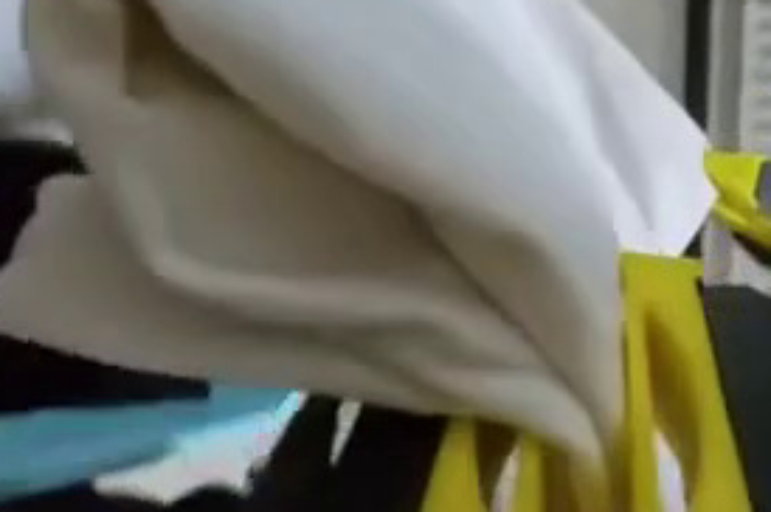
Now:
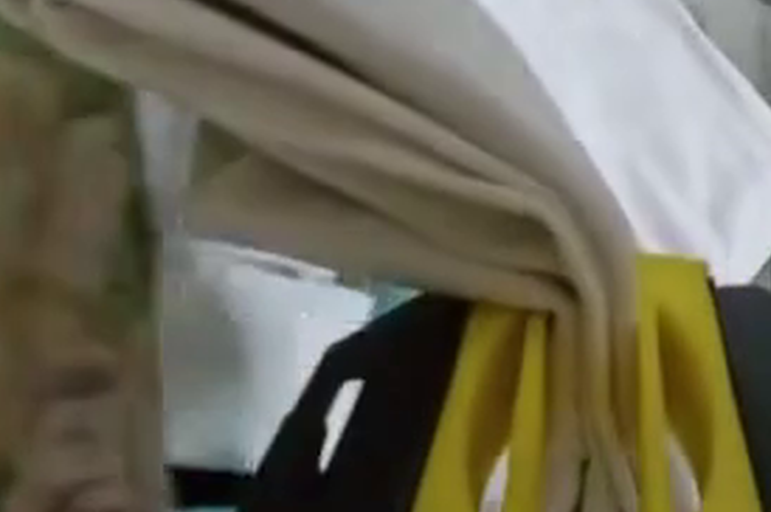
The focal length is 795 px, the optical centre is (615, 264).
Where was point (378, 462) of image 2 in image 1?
on the gripper
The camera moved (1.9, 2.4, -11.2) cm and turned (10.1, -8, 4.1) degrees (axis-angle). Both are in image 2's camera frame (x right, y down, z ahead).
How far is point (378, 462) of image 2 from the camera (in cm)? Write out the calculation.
Match in image 1: it moves with the camera, so can't triangulate
Depth ~ 8.5 cm
